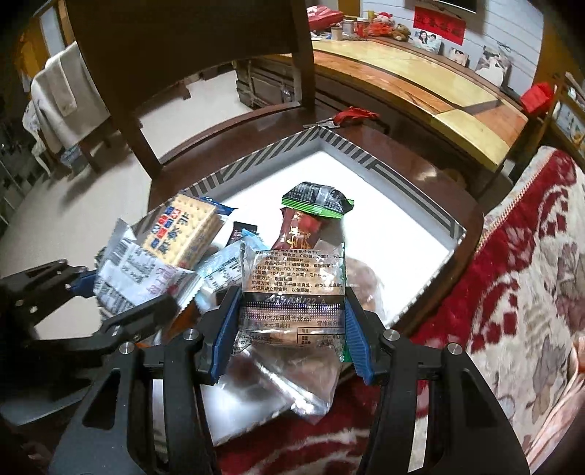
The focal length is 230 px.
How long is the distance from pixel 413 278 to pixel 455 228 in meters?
0.066

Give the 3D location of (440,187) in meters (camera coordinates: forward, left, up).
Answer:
(0.243, -0.197, 0.068)

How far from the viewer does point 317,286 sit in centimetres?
10.5

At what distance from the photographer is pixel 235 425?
130 millimetres

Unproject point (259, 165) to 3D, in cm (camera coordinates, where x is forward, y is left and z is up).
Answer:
(25.9, 3.7, 8.8)

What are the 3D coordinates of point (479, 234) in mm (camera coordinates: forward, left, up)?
(203, -232, 6)

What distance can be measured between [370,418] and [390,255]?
0.153 meters

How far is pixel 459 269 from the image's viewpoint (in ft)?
0.608

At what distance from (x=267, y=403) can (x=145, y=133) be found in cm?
177.6

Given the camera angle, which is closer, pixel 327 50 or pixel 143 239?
pixel 143 239

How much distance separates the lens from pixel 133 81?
198 mm

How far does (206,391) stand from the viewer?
0.145 meters

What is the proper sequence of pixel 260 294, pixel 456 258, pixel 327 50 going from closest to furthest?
pixel 260 294
pixel 456 258
pixel 327 50

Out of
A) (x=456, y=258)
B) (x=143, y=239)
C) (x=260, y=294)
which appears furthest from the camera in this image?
(x=143, y=239)

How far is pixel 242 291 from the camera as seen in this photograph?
108mm

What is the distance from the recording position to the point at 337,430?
136mm

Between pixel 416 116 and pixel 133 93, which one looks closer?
pixel 133 93

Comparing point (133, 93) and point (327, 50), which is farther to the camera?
point (327, 50)

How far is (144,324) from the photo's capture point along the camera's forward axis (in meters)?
0.099

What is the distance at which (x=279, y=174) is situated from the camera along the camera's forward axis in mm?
271

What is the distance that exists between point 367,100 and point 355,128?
244 millimetres

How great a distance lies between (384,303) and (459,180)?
384 millimetres

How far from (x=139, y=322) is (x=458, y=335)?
0.867 feet
